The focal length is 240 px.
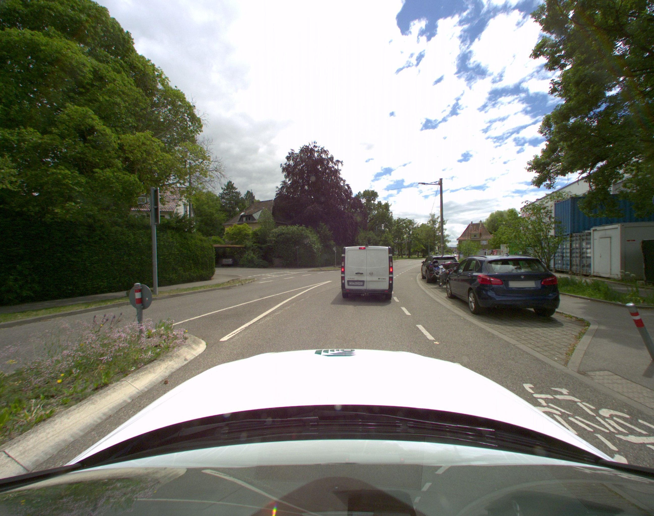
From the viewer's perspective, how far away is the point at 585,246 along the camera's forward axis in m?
15.4

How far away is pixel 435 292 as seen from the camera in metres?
10.5

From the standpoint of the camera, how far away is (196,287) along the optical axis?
43.4 ft

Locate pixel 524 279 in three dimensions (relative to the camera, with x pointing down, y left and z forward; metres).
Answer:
(0.55, -4.59, 5.81)

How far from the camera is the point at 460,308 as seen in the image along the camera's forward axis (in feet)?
23.6

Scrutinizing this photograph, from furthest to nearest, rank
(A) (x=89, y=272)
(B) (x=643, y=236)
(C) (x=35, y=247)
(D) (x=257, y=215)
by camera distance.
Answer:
1. (D) (x=257, y=215)
2. (B) (x=643, y=236)
3. (A) (x=89, y=272)
4. (C) (x=35, y=247)

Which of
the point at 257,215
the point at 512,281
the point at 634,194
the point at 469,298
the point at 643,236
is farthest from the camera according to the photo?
the point at 257,215

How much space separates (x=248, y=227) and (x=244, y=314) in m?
30.4

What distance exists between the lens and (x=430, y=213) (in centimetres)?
2579

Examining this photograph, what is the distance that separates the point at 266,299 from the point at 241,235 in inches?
1083

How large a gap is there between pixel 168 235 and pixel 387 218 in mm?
57153

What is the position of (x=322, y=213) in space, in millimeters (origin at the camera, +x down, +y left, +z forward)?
(-7022, 1424, 40169)

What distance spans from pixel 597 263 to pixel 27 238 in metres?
27.5

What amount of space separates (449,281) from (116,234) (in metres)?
15.4

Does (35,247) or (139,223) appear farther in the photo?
(139,223)

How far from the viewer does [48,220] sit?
1004 centimetres

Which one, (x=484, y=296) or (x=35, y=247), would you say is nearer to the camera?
(x=484, y=296)

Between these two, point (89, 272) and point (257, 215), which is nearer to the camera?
point (89, 272)

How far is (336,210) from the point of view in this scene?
141 ft

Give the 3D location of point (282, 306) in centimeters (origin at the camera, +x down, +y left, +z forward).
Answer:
(153, 151, 755)

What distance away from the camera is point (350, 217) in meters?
39.2

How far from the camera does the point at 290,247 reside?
3228 cm

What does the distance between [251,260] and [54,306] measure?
23018 millimetres
